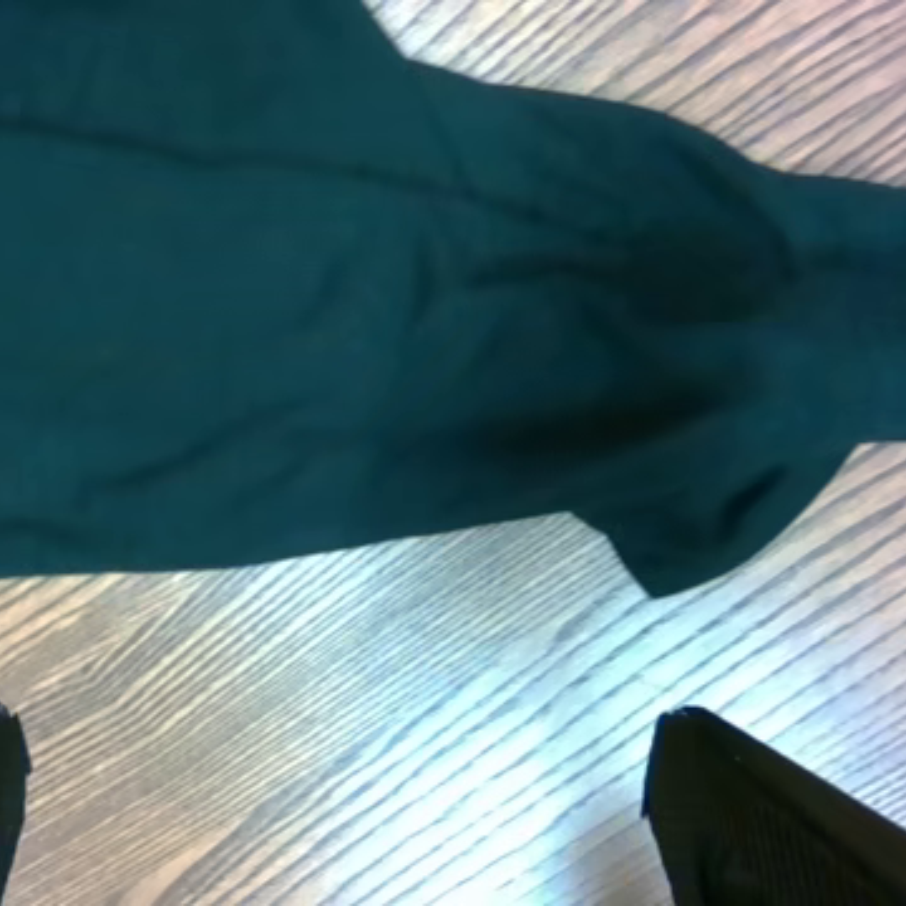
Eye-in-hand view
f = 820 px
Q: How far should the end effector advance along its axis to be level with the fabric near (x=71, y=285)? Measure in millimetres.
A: 239
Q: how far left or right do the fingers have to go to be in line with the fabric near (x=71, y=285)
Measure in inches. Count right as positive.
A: -4.1
